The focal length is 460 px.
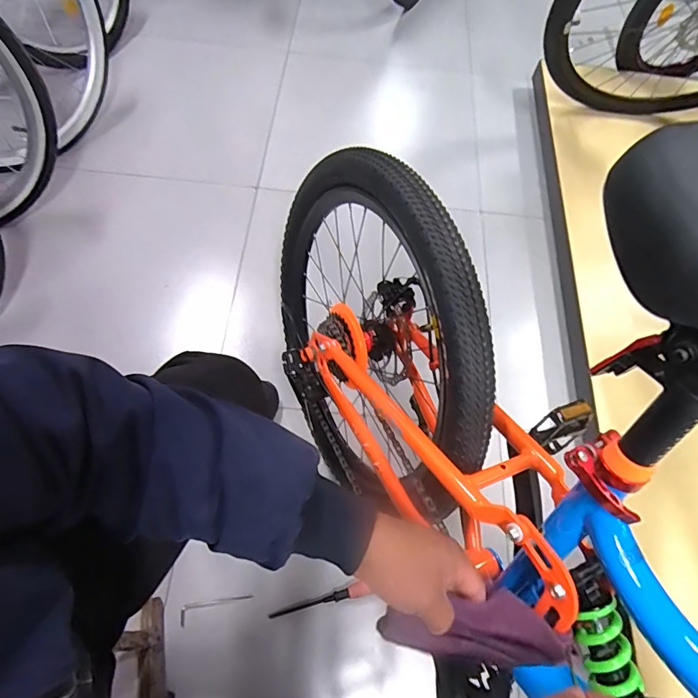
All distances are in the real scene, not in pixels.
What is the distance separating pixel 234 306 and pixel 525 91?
1030 millimetres

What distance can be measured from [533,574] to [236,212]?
1038 millimetres

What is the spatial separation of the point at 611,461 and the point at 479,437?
0.475ft

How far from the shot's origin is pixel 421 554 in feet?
1.205

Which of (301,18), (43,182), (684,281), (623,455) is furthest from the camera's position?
(301,18)

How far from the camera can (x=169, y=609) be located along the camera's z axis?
2.478ft

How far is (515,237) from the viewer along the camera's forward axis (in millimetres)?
1115

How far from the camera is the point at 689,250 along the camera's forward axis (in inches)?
9.39

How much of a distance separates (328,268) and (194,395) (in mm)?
419

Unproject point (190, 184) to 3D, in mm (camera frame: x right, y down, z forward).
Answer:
(-422, -440, 1226)

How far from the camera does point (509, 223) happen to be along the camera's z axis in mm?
1133

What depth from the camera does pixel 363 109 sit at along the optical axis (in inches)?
52.81

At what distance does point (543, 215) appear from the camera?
1.154 metres

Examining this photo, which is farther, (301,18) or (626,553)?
(301,18)

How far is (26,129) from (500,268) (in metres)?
1.071

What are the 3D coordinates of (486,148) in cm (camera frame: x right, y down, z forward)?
(36.0, -52.6, 120.3)

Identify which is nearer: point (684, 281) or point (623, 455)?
point (684, 281)

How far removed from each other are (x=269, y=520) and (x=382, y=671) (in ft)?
1.939

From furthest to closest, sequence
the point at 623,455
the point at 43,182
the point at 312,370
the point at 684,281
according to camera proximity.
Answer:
the point at 43,182 → the point at 312,370 → the point at 623,455 → the point at 684,281

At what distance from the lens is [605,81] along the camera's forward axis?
1092 mm

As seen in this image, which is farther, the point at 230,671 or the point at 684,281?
the point at 230,671

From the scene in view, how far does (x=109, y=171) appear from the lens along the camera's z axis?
1194 mm

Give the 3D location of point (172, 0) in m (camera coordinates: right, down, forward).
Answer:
(-0.578, -1.143, 1.506)
